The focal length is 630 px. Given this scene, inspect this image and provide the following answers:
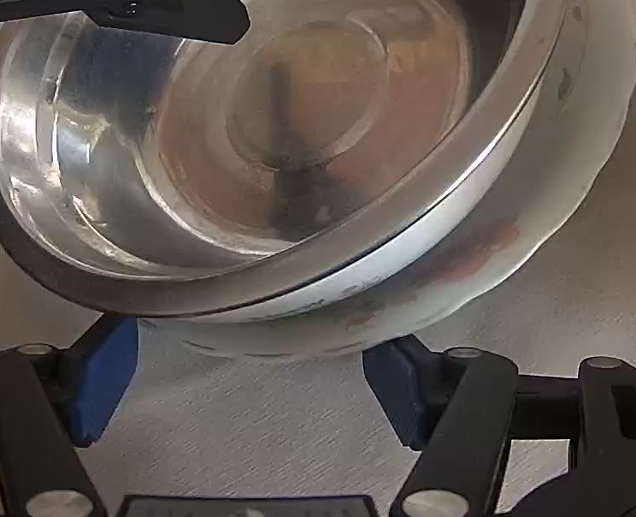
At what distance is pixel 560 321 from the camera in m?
0.169

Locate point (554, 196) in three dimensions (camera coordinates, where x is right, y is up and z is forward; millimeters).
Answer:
(43, 10, 110)

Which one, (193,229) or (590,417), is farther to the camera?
(193,229)

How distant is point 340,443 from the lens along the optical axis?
181mm

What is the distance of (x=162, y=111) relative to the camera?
0.572ft

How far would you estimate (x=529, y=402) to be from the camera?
9.0 centimetres

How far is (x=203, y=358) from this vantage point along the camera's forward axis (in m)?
0.208

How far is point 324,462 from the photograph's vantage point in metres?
0.182

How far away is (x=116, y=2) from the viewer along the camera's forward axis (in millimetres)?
147

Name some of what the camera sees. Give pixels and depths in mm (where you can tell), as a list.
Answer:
- steel bowl (263,69): 173 mm
- floral bowl (571,139)

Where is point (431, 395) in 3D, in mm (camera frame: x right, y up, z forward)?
(17, -21, 95)

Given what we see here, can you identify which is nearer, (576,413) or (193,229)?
(576,413)

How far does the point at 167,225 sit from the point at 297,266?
0.070 metres

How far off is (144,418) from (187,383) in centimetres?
2.1

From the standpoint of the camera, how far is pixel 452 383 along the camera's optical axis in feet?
0.312

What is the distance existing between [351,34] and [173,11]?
0.049 m

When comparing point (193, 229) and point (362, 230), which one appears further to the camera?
point (193, 229)

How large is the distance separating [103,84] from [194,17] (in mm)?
32
